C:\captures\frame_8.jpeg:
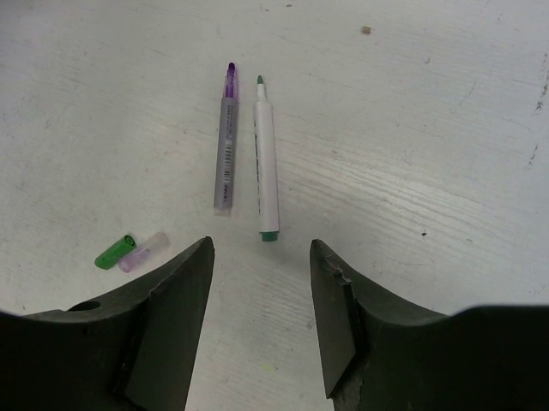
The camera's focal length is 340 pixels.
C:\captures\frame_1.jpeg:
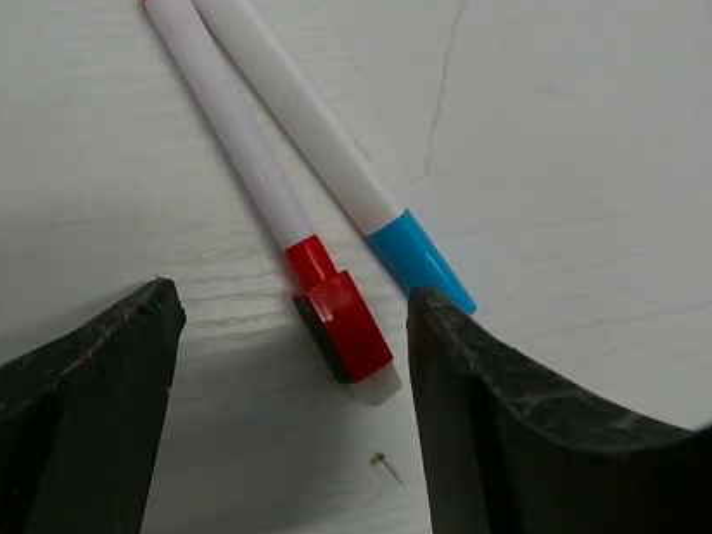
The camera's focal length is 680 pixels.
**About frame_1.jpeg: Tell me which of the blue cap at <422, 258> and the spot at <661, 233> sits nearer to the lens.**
The blue cap at <422, 258> sits closer.

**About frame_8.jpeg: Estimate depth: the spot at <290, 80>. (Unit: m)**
I'd say 0.228 metres.

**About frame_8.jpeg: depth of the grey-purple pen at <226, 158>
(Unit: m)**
Maybe 0.228 metres.

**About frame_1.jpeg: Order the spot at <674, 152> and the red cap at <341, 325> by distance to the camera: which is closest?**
The red cap at <341, 325> is the nearer one.

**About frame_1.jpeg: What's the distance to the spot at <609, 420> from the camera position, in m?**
It's roughly 0.078 metres from the lens.

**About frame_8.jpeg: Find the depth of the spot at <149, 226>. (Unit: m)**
0.250 metres or so.

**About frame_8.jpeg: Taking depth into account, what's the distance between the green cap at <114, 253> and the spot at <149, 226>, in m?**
Around 0.032 metres.

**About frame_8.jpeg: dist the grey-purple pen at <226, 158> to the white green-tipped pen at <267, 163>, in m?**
I'd say 0.028 metres.

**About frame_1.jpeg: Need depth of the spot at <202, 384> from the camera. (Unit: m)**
Depth: 0.153 metres.

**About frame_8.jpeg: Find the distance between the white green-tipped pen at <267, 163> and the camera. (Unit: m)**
0.229 metres from the camera.

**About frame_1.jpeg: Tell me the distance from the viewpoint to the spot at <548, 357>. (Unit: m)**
That's 0.186 metres.

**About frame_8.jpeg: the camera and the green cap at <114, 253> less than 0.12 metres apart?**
No

